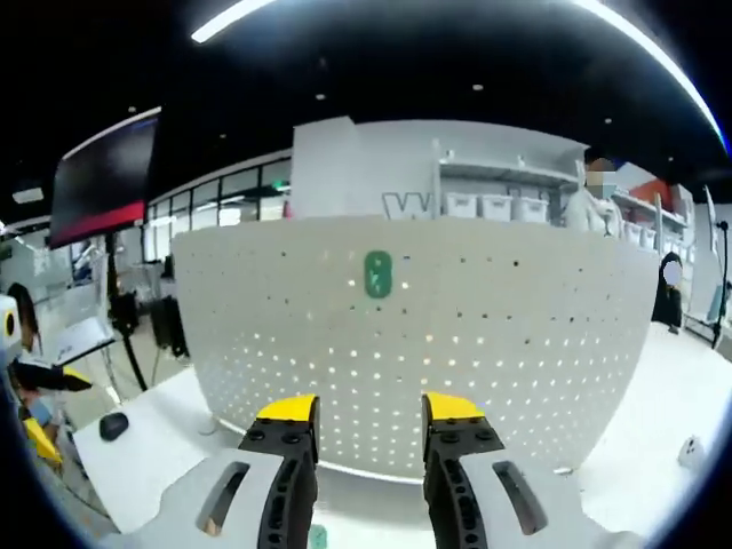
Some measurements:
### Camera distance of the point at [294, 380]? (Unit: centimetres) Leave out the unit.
27.9

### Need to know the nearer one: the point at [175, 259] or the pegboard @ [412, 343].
pegboard @ [412, 343]

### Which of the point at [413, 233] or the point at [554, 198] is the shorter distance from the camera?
point at [413, 233]

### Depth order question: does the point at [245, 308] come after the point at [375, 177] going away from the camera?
no

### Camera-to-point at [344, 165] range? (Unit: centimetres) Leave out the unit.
255.3

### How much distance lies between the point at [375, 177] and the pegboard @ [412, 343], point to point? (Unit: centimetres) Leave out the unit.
270.8

